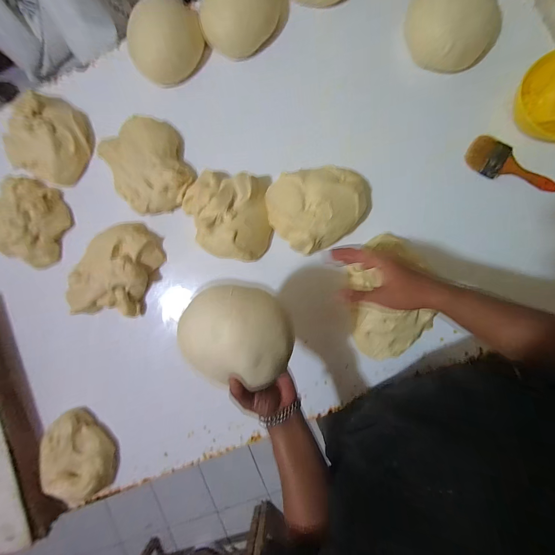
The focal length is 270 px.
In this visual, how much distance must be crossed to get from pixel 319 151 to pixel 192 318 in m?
0.652

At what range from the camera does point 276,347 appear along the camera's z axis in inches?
14.03

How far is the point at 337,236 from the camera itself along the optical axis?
0.568 m

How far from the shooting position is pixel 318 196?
0.534 metres

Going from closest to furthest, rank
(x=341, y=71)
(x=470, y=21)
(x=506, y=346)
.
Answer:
(x=506, y=346) → (x=470, y=21) → (x=341, y=71)

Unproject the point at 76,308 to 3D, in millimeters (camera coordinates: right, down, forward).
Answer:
(-469, 73, 627)

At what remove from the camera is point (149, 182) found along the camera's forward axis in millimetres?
596

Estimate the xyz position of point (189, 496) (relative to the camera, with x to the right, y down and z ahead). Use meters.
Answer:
(-0.537, 1.339, 1.640)

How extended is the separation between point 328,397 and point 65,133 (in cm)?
86.5

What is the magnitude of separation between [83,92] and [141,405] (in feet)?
2.728

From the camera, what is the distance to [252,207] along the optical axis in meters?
0.569

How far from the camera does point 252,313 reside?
0.340m

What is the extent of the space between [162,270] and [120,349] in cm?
24.3

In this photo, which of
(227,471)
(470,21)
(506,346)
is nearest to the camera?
(506,346)

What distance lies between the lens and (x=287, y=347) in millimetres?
369

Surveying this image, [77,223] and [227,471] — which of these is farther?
[227,471]

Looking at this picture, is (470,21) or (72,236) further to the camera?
(72,236)

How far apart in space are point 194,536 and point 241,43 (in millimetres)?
2313

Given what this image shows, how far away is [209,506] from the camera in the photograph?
1613 mm

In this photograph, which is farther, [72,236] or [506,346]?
[72,236]

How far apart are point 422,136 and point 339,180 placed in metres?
0.294

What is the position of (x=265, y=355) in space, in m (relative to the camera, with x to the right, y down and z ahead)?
(-0.016, 0.102, 0.352)

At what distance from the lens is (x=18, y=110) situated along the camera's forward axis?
1.987ft
